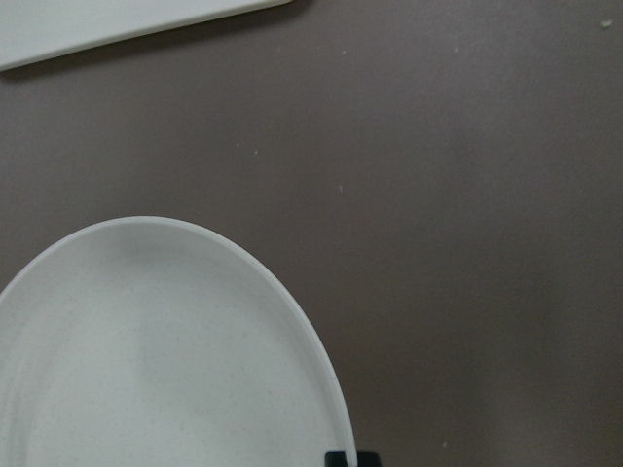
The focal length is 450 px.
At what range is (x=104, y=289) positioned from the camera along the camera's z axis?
0.21m

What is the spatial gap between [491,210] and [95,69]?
29.8cm

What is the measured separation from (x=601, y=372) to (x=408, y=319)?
101 millimetres

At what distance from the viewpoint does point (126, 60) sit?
0.33 m

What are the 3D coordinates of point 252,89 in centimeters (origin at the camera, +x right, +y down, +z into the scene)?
(-4.1, -9.6, 30.5)

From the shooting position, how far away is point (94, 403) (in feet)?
0.67

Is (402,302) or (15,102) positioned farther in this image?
(15,102)

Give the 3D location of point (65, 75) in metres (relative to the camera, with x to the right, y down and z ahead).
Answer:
(-0.189, -0.120, 0.343)

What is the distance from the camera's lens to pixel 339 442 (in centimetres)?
18.7

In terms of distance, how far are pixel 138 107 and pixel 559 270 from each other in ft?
0.96

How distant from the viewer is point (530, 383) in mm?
241

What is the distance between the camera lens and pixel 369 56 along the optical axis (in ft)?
0.95

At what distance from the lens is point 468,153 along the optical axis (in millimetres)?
266

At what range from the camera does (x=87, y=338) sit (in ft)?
0.68

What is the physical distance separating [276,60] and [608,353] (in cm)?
26.3

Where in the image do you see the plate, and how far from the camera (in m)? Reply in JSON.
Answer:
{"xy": [157, 361], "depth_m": 0.201}

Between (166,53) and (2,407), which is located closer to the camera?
(2,407)

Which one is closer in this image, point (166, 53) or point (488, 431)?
point (488, 431)
